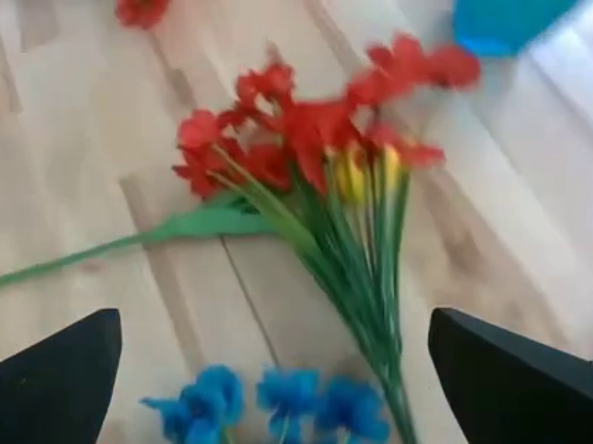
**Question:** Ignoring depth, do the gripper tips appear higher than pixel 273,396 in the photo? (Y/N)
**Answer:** Y

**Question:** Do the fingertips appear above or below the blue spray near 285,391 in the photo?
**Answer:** above

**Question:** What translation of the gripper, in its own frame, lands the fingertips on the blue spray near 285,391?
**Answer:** right by 0.8 centimeters / down by 8.0 centimeters / forward by 8.5 centimeters

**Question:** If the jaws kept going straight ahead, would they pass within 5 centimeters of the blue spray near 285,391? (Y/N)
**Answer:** N

